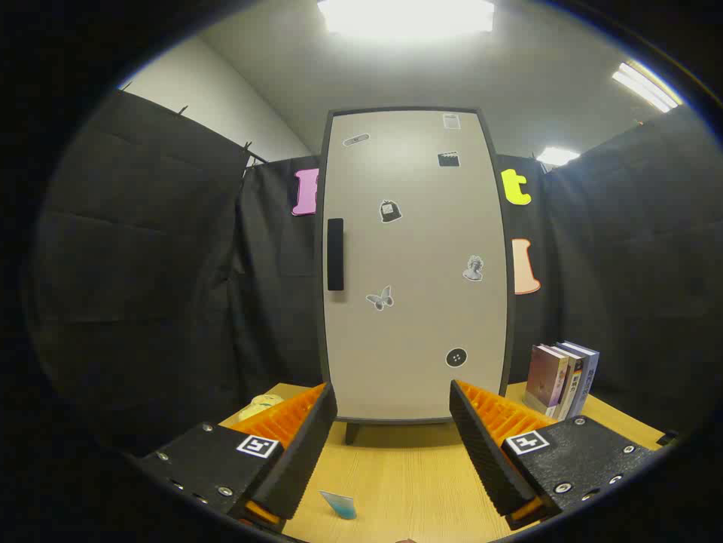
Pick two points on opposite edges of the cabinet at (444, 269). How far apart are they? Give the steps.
Real span ≈ 34.0 cm
Opposite edges: (322, 276), (513, 266)
Span in the image = sqrt((513 - 322)^2 + (276 - 266)^2) = 191 px
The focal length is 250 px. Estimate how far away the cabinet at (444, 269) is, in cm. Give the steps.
Distance from the camera = focal length * real span / span in the image = 250 * 34.0 / 191 = 44.5 cm
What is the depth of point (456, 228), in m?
0.42
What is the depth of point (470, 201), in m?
0.42
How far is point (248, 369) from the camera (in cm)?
96.7
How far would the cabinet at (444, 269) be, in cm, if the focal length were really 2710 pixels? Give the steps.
Distance from the camera = focal length * real span / span in the image = 2710 * 34.0 / 191 = 482.4 cm
